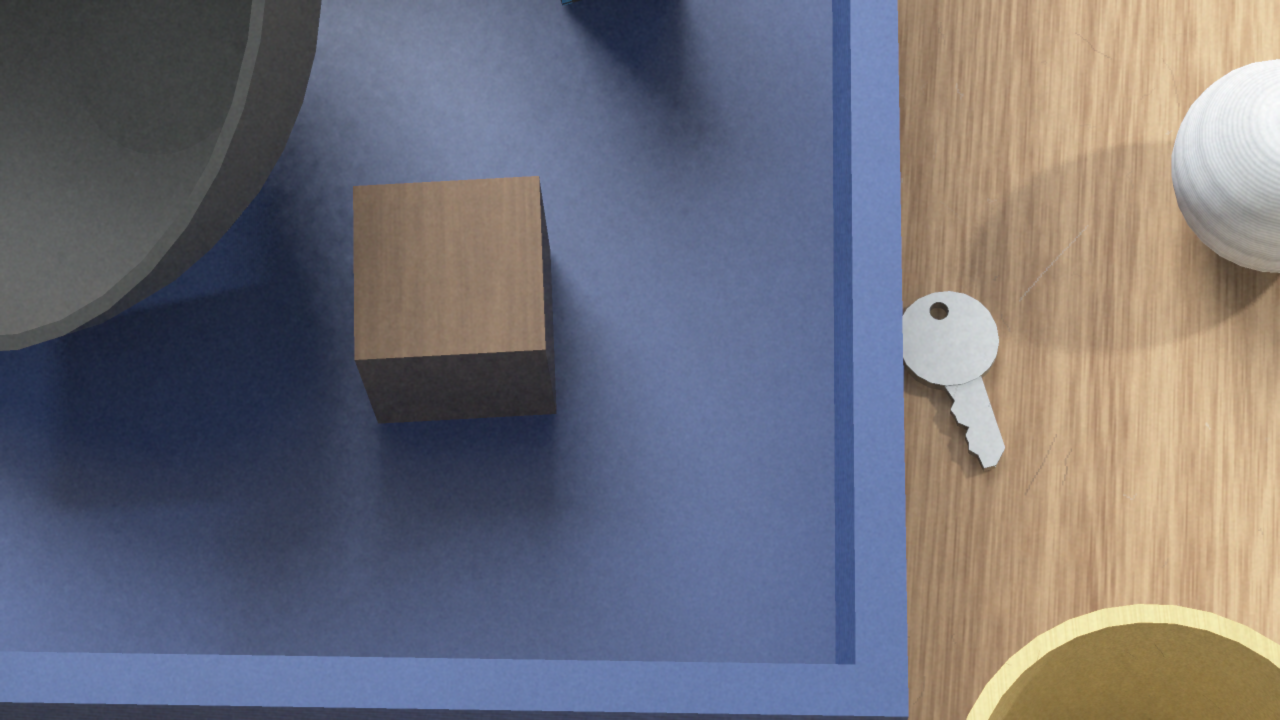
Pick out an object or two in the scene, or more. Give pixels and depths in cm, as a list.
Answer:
- key (957,364): 51.5 cm

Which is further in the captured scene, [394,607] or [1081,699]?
[394,607]

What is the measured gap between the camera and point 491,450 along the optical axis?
511 millimetres

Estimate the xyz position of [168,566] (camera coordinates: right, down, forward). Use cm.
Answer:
(-9.4, 4.1, 50.4)

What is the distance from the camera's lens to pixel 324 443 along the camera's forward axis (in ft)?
1.682

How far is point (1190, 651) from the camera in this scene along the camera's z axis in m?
0.410

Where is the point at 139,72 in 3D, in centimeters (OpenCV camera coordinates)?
(-10.4, -6.0, 52.6)

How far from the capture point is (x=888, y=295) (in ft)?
1.454

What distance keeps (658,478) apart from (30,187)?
14.7 cm

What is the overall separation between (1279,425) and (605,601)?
0.463 feet

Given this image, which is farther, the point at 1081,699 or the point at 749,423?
the point at 749,423

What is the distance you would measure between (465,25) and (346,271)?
6.2 centimetres

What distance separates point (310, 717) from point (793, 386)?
0.135 meters

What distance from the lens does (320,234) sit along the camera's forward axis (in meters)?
0.529

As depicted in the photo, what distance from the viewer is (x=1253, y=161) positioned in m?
0.490

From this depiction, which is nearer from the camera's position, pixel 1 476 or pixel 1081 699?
pixel 1081 699

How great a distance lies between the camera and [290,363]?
519 mm

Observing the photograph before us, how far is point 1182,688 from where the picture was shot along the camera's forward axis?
16.71 inches
